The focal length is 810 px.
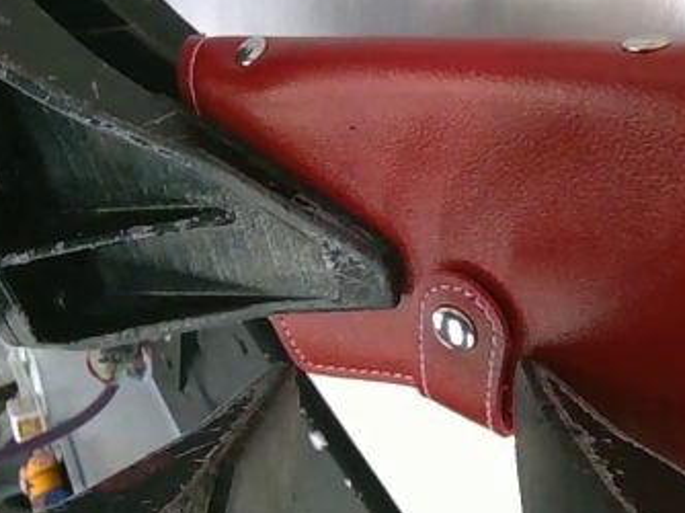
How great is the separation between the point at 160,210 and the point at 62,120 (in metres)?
0.024

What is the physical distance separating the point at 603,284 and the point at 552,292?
0.41 inches

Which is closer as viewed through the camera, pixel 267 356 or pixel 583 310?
pixel 583 310

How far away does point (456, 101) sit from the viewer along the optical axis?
12.7 centimetres

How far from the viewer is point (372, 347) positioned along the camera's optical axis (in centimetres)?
16.8

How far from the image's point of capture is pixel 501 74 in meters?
0.121

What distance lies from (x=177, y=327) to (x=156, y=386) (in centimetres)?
26.5

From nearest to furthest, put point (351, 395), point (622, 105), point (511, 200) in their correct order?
point (622, 105) < point (511, 200) < point (351, 395)

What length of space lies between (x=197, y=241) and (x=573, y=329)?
76 millimetres

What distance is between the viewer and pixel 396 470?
0.231 meters

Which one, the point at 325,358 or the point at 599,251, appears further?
the point at 325,358

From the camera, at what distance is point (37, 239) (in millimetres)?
168

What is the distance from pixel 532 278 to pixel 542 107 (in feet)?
0.097

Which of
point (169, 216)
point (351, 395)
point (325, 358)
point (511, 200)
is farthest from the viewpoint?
point (351, 395)

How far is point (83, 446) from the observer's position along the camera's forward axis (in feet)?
2.269

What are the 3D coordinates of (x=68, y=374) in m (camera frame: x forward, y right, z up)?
(0.680, -0.222, -0.097)

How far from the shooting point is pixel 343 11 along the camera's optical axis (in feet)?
0.664

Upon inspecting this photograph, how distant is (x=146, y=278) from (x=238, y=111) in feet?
0.147

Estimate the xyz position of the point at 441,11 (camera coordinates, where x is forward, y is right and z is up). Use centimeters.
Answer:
(16.9, 2.1, 5.2)

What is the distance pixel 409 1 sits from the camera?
7.01 inches

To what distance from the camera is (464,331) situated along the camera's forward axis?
0.480 feet

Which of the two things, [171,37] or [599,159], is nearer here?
[599,159]

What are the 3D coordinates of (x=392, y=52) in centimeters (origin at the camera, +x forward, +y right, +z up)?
(13.4, 0.9, 3.4)
